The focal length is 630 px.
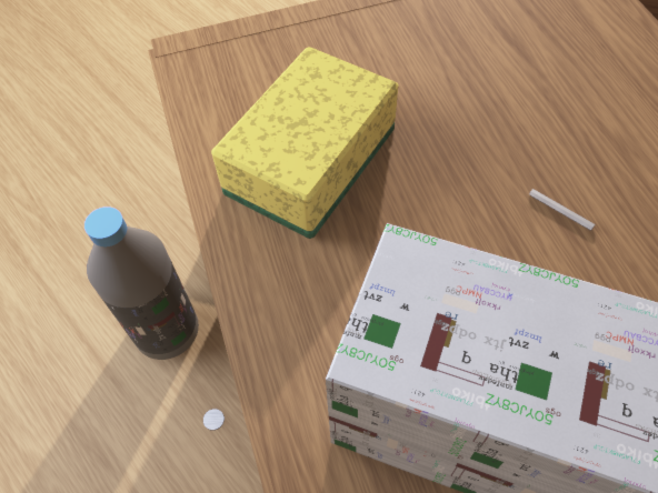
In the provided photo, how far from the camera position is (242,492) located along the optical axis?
58.7 centimetres

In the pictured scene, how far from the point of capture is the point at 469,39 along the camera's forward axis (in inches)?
15.89

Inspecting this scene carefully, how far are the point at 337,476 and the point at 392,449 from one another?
0.035 metres

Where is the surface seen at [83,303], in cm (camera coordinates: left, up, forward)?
(27.0, -6.3, 69.5)

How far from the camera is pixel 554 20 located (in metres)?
0.411

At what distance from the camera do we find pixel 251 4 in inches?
37.64

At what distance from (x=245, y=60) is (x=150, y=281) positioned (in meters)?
0.228

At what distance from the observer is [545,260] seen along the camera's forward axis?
31.7 centimetres

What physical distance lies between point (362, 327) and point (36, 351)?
1.843 feet

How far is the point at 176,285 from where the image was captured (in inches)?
23.11

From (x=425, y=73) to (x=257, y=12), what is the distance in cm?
63.2

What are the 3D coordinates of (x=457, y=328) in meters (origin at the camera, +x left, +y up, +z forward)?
(-0.043, -0.027, 0.212)

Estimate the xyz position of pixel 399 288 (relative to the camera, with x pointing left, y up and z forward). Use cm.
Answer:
(-2.5, -1.5, 22.0)

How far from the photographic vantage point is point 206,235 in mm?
329

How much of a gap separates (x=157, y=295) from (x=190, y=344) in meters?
0.121

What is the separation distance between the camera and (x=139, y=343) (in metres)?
0.628

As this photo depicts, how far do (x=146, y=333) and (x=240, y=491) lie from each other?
0.172 metres

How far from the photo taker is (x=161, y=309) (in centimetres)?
57.8
